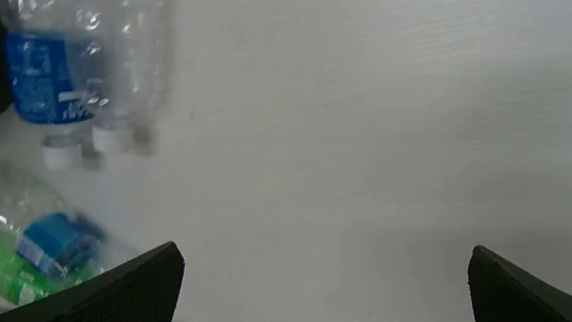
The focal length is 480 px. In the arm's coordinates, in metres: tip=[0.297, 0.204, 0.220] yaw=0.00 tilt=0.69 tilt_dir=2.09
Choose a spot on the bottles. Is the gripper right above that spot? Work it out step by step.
Bottles: at (42, 68)
Going straight down, the gripper lands at: (448, 139)
Gap right in the image ≈ -0.314 m
Gap up in the image ≈ 0.043 m
Image right, in the arm's axes = (cos(yaw), sin(yaw)) = (cos(0.00), sin(0.00)) = (1.000, 0.000)
Image up, in the arm's axes = (-sin(yaw), cos(yaw)) = (0.000, 1.000)
Move = gap right × image right + gap up × image up = -0.314 × (1.000, 0.000) + 0.043 × (0.000, 1.000) = (-0.314, 0.043) m
Goal = tip + move = (0.297, 0.204) + (-0.314, 0.043) = (-0.017, 0.247) m
Length of the move = √((-0.314)² + 0.043²) = 0.317 m
Lined up (within 0.02 m)? 0.317 ≥ 0.02, so no
